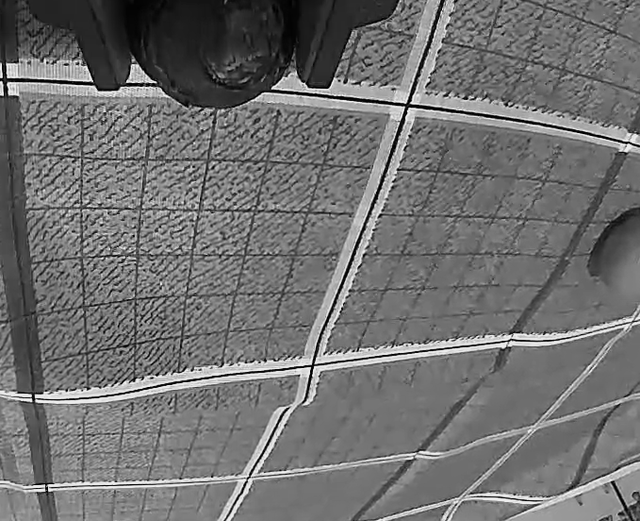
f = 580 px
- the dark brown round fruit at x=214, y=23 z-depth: 9.7 centimeters
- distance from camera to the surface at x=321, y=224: 17.4 centimeters
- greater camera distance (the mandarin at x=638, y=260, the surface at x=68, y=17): the mandarin at x=638, y=260
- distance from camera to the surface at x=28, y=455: 22.0 centimeters
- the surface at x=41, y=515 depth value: 26.7 centimeters
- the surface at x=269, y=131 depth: 14.5 centimeters
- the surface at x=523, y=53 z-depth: 15.3 centimeters
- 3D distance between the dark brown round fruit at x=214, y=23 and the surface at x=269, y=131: 5.0 centimeters
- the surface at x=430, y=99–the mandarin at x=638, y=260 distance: 12.9 centimeters
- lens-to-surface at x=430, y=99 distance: 15.4 centimeters
